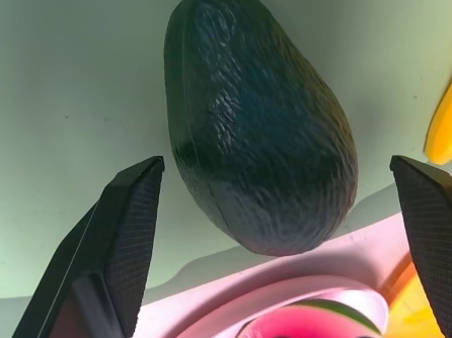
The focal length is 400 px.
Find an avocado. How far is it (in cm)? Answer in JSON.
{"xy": [250, 106], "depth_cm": 11.1}
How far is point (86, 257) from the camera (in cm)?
8.3
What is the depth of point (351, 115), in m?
0.186
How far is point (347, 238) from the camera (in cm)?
23.6
